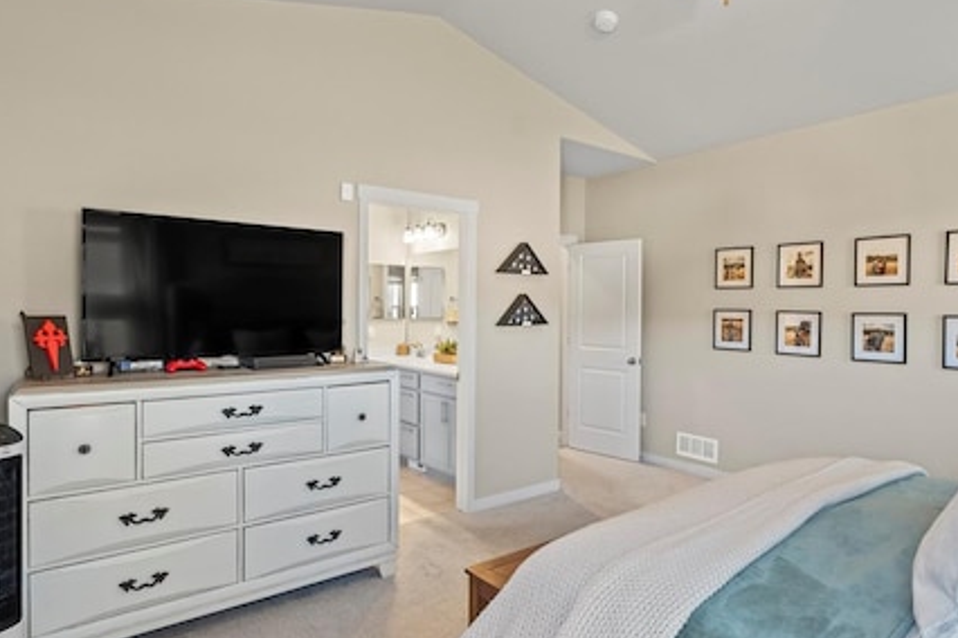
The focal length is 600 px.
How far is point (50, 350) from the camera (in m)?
2.447
